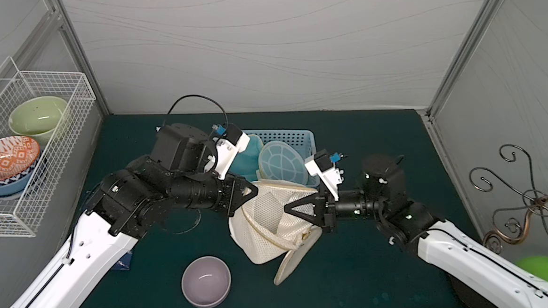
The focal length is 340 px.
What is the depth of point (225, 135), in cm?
56.1
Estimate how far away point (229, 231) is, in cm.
75.1
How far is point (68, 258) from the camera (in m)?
0.405
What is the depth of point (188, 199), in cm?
51.7
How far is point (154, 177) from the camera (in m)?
0.472
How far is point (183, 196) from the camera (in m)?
0.507
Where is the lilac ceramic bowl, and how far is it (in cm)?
(205, 280), 84.8 cm
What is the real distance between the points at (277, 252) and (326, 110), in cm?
71.7
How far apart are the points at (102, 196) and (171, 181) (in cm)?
8.7
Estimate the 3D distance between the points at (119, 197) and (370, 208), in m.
0.434
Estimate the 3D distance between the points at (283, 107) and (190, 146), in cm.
80.7
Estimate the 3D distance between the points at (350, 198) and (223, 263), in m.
0.363
